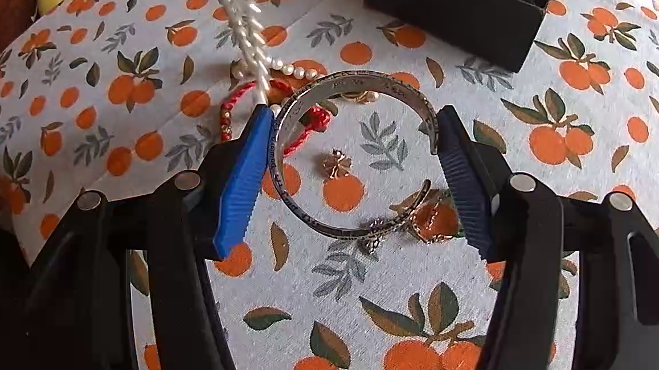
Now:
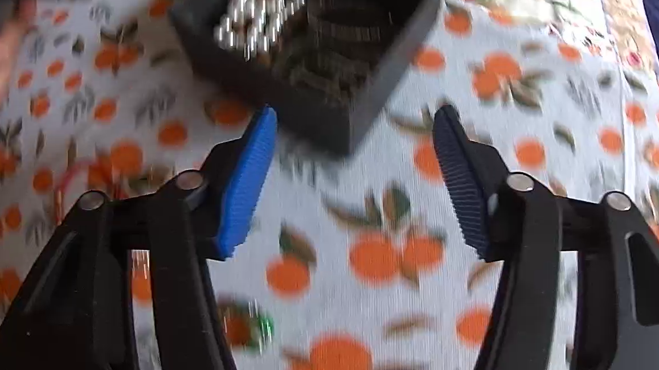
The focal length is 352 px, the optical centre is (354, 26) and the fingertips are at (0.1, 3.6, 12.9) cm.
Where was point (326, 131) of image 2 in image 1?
[504, 42]
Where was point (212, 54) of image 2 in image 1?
out of view
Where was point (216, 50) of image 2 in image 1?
out of view
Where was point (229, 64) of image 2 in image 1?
out of view
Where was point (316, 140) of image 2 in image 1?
[487, 58]
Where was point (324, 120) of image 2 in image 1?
[516, 27]
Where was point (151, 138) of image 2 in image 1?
[333, 57]
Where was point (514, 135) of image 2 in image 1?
[621, 64]
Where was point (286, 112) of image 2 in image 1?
[476, 23]
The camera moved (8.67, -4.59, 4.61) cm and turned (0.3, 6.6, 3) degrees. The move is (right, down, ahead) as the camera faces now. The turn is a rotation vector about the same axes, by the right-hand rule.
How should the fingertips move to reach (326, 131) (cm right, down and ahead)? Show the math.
Same point in image 1: (504, 42)
Lens distortion: too large to triangulate
Depth by eye ≈ 16.3 cm
Right of the camera ≈ -1.4 cm
Down from the camera ≈ 5.0 cm
From the fingertips = (right, down, depth) - fingertips = (-1.4, 5.0, 16.3) - (0.1, 3.6, 12.9) = (-1.5, 1.4, 3.4) cm
If I closed now, would that point be between the fingertips? no
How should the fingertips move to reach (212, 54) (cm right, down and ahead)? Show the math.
Same point in image 1: out of view, so can't triangulate
Depth by eye ≈ 18.0 cm
Right of the camera ≈ -7.7 cm
Down from the camera ≈ 1.5 cm
From the fingertips = (right, down, depth) - fingertips = (-7.7, 1.5, 18.0) - (0.1, 3.6, 12.9) = (-7.8, -2.1, 5.1) cm
If I closed now, would that point be between the fingertips? no
